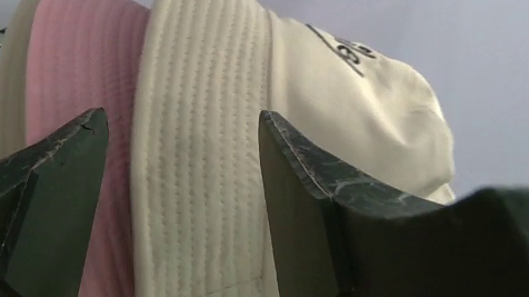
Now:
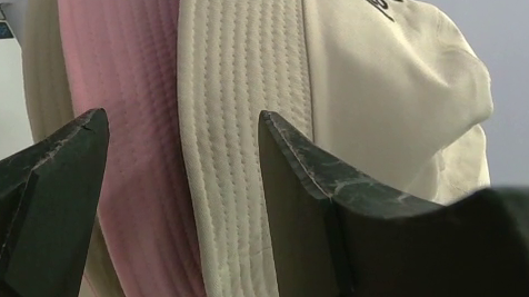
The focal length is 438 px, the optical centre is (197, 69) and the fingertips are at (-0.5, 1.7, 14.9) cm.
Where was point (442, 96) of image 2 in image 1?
[400, 154]
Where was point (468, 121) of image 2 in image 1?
[425, 182]
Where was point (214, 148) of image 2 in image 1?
[163, 185]
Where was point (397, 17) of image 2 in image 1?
[367, 73]
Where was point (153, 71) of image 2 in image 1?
[114, 106]
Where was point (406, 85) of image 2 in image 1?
[363, 139]
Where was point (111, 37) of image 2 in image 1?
[77, 69]
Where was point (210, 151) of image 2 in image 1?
[158, 188]
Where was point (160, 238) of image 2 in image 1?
[104, 272]
